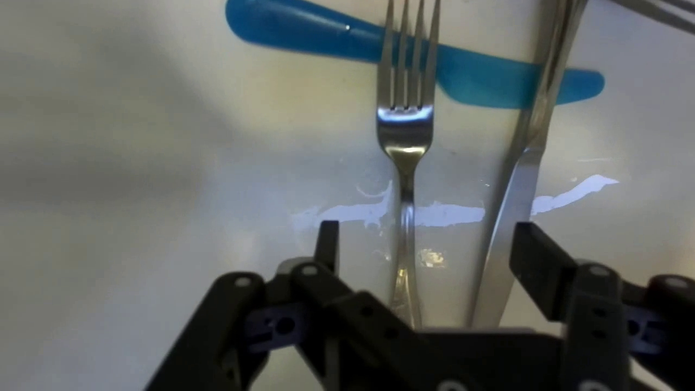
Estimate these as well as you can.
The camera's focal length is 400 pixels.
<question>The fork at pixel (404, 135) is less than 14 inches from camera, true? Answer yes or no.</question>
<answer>yes</answer>
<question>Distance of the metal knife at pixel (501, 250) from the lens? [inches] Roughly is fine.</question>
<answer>9 inches</answer>
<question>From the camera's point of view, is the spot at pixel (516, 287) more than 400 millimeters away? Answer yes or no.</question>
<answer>no</answer>
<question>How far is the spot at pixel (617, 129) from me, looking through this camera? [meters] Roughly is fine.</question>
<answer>0.20 meters</answer>
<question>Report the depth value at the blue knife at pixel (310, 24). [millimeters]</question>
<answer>172 millimeters</answer>
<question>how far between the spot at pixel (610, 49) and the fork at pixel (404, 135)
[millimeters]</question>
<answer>100 millimeters</answer>
